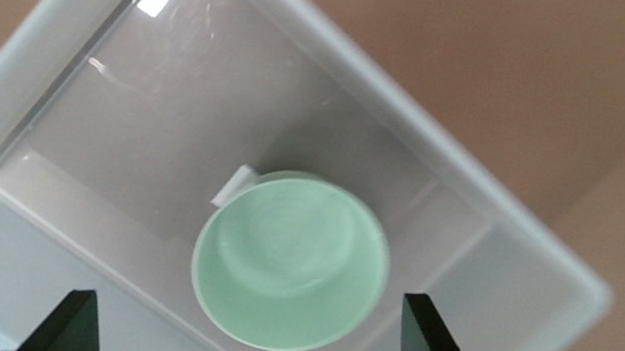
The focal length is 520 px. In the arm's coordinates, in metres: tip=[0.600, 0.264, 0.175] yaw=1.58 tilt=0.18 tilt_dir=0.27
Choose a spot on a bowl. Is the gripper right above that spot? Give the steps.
Bowl: pixel (291, 277)
Where the gripper would land: (255, 129)
Offset right in the picture ≈ 0.022 m
Offset up in the picture ≈ -0.110 m
Picture right, in the arm's axes = (cos(yaw), sin(yaw)) = (cos(1.58), sin(1.58)) = (-0.009, 1.000)
Picture up, in the arm's axes = (-sin(yaw), cos(yaw)) = (-1.000, -0.009)
Move = offset right · picture right + offset up · picture up = 0.022 · (-0.009, 1.000) + (-0.110) · (-1.000, -0.009) = (0.110, 0.023) m
New position = tip + move = (0.600, 0.264) + (0.110, 0.023) = (0.710, 0.287) m
Distance to move = √(0.110² + 0.023²) = 0.112 m
Lined up (within 0.02 m)? 0.112 ≥ 0.02, so no
